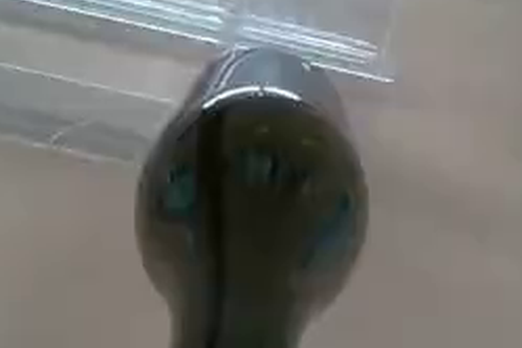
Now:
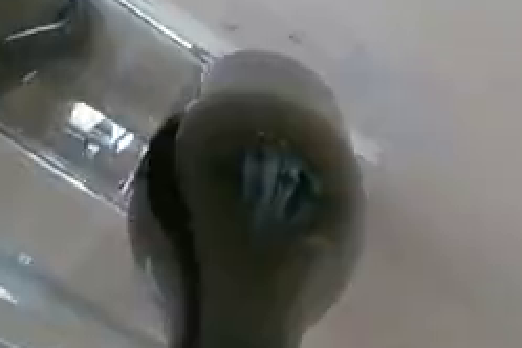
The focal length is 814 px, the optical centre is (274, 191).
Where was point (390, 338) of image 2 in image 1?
out of view
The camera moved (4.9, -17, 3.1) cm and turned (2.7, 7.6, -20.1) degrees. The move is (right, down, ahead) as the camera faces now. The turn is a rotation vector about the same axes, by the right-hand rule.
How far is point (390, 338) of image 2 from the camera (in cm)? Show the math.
Match in image 1: out of view, so can't triangulate
Depth by eye ~ 52.5 cm
